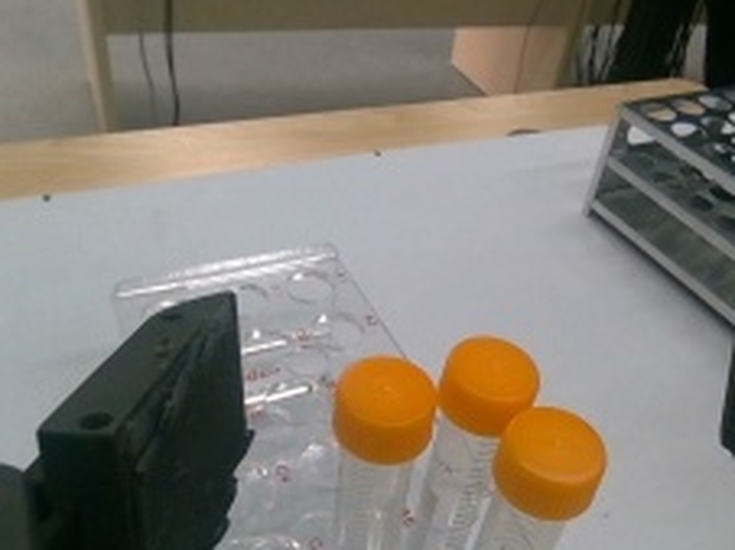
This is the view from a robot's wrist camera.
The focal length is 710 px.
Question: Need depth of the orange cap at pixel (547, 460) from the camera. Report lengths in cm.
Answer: 13.4

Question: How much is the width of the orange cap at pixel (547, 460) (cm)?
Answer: 2.0

